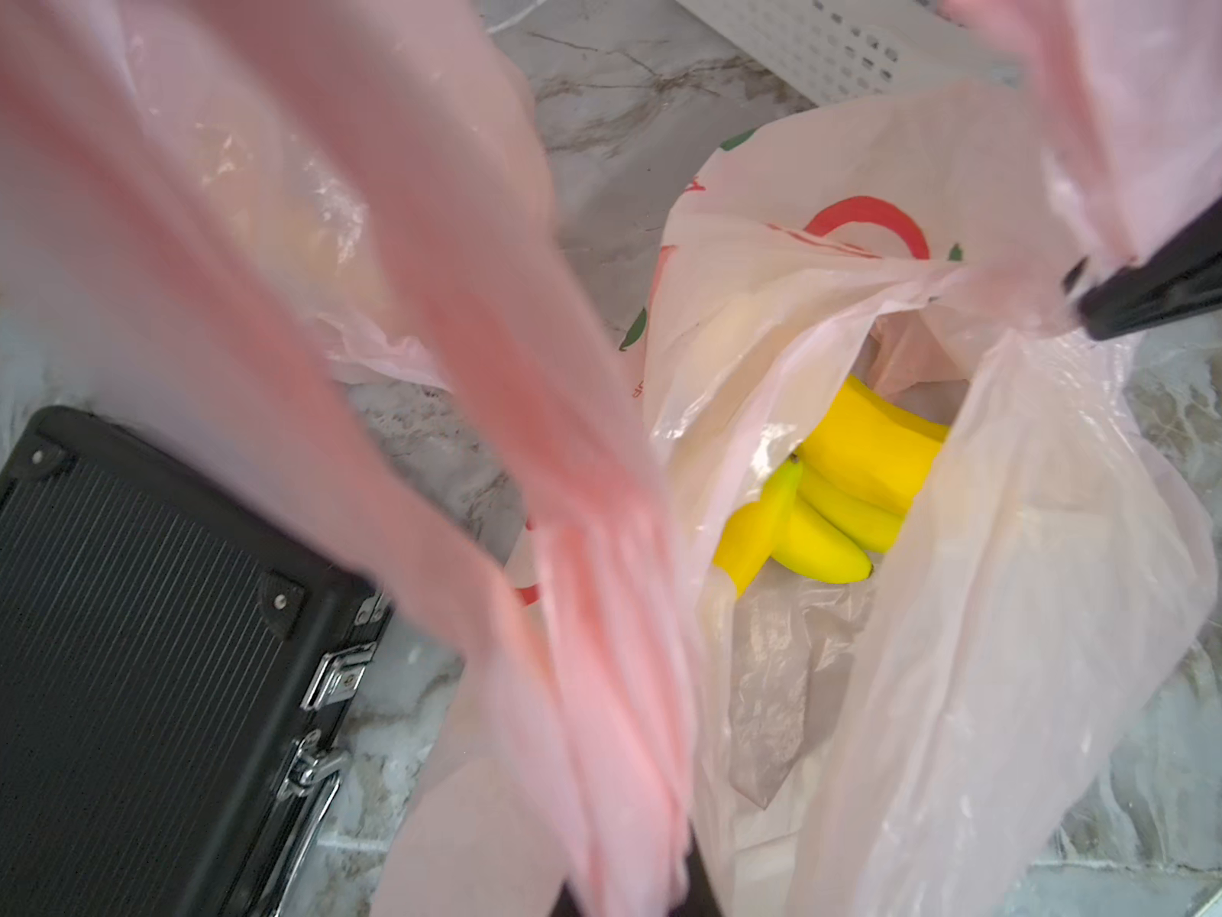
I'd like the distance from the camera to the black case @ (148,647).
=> 24.7 cm
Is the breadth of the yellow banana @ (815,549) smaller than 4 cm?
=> Yes
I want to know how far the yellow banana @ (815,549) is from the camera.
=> 23.2 cm
